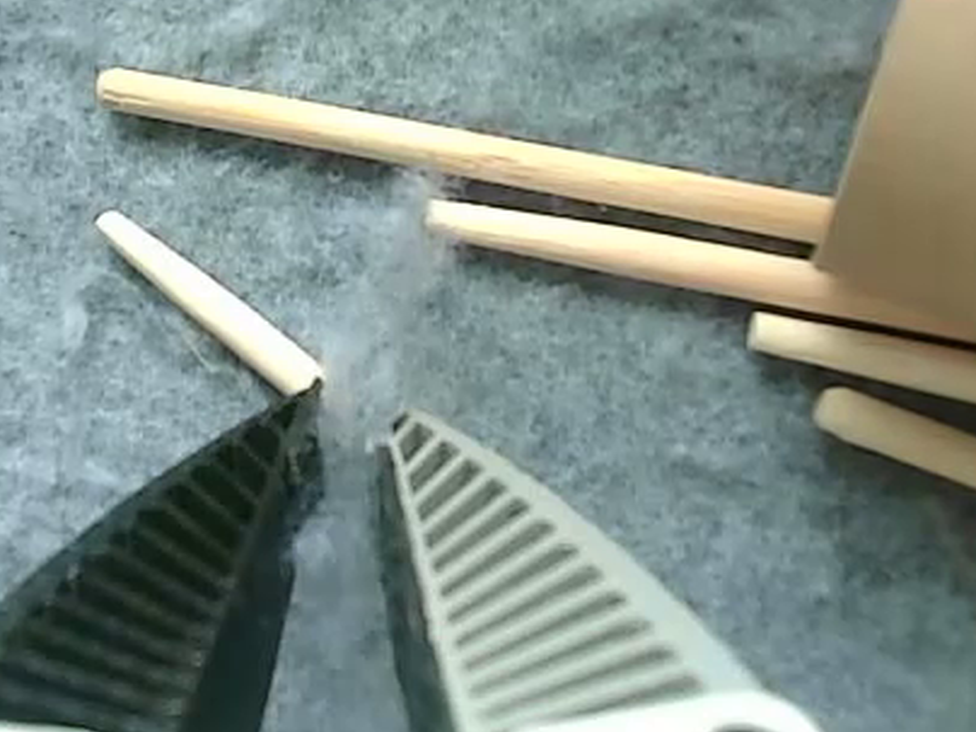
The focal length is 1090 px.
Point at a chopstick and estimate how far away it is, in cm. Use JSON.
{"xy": [206, 298], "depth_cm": 14.4}
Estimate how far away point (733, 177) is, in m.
0.136
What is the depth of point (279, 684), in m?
0.140
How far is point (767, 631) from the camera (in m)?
0.130
